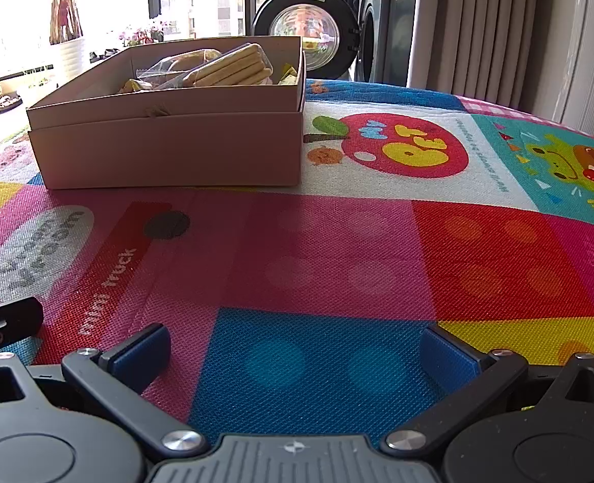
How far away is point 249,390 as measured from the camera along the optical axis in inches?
5.39

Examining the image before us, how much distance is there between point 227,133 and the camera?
0.221 metres

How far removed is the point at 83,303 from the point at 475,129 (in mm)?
366

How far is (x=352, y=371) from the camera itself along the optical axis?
144 millimetres

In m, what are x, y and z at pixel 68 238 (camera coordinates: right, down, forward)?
(-0.139, -0.002, 0.203)

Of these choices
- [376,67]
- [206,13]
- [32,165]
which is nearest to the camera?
[32,165]

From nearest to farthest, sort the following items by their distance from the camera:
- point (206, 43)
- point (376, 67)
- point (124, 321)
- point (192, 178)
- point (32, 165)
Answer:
1. point (124, 321)
2. point (192, 178)
3. point (32, 165)
4. point (206, 43)
5. point (376, 67)

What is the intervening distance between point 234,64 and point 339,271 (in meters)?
0.190

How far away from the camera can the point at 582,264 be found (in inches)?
7.55

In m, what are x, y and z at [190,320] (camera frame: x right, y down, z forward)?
(-0.047, 0.035, 0.161)

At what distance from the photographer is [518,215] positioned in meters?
0.229

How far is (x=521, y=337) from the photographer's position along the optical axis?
153 mm

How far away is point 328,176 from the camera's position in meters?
0.260

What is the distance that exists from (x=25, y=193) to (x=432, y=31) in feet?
2.590

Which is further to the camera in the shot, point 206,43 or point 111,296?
point 206,43

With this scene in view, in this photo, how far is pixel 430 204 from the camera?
9.28 inches

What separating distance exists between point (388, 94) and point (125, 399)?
0.409m

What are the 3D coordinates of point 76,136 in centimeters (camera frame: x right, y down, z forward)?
(-14.8, -7.0, 21.9)

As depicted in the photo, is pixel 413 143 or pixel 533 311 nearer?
pixel 533 311

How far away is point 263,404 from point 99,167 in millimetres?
195

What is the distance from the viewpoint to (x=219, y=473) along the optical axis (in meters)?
0.048

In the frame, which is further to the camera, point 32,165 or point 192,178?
point 32,165

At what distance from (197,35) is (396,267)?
2732 millimetres
